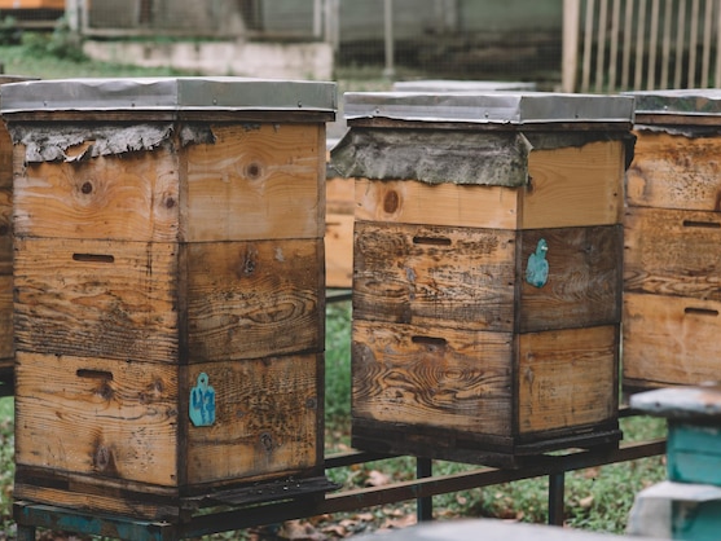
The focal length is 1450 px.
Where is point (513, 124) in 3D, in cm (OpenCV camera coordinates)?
(47, -45, 450)

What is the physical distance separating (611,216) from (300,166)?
1.13 meters

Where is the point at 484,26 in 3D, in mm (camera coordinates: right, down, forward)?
(1332, -2616, 15598)

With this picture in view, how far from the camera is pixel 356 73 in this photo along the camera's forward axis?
14.8 m

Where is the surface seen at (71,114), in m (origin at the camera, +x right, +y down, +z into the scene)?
(-0.84, -0.45, 4.21)

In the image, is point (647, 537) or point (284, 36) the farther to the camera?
point (284, 36)

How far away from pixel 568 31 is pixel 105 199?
10.1 meters

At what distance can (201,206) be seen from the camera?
4057 millimetres

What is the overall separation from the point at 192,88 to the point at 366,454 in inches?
61.9

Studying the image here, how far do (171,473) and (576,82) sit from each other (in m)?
10.5

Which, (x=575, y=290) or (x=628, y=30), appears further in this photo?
(x=628, y=30)

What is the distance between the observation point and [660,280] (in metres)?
5.40

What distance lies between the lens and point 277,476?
4.33m

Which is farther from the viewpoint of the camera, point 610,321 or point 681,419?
point 610,321

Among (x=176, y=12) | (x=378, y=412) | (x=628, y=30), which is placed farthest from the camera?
(x=176, y=12)

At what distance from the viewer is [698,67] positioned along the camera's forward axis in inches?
559

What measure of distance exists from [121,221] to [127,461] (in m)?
0.68

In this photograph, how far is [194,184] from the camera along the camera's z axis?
4038mm

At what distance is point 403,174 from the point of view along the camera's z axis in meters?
4.71

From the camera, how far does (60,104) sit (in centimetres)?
424

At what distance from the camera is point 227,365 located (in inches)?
164

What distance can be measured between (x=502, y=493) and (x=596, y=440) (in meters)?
2.29

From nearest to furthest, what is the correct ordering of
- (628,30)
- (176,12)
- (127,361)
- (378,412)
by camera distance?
(127,361) → (378,412) → (628,30) → (176,12)
